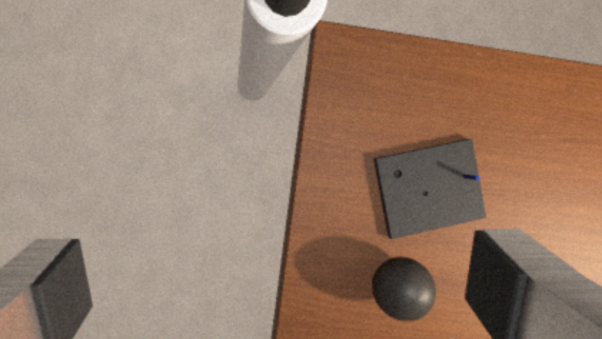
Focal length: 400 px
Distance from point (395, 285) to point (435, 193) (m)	0.12
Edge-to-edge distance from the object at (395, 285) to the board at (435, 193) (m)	0.02
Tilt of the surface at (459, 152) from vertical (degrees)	90
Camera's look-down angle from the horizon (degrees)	79
